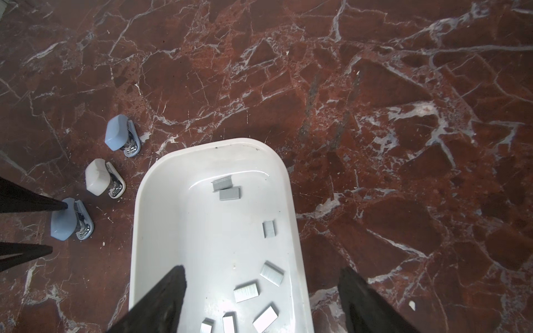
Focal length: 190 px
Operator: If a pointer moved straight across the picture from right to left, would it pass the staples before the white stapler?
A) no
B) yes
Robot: B)
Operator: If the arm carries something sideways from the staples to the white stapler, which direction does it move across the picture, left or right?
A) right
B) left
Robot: B)
